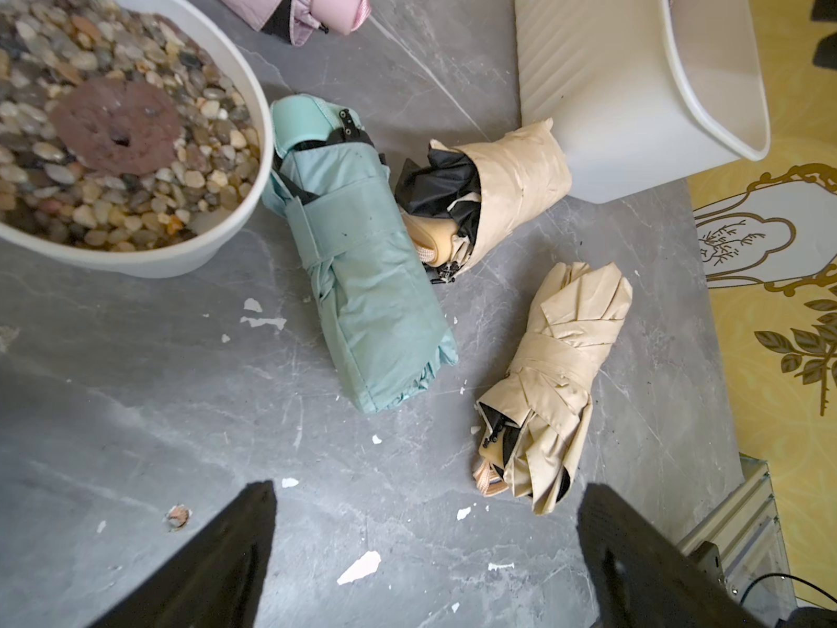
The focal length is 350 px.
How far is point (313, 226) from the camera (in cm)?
18.6
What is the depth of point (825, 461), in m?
0.474
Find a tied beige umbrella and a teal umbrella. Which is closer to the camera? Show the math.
Tied beige umbrella: at (533, 408), depth: about 23.9 cm
Teal umbrella: at (387, 332), depth: about 18.3 cm
Depths: 18.3 < 23.9
Closer to the camera: teal umbrella
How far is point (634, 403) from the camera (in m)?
0.378
